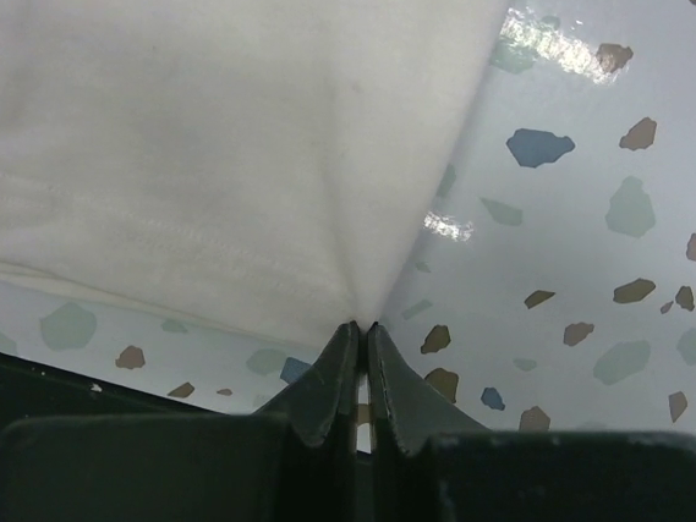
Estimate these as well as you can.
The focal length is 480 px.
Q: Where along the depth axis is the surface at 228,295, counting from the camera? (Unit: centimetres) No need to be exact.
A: 15 cm
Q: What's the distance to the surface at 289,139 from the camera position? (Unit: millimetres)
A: 140 mm
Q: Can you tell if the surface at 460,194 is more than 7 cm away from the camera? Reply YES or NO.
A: YES
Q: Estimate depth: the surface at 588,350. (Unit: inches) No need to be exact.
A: 6 in
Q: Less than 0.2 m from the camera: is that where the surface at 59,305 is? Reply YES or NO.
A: YES
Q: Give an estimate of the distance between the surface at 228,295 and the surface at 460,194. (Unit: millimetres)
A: 79 mm
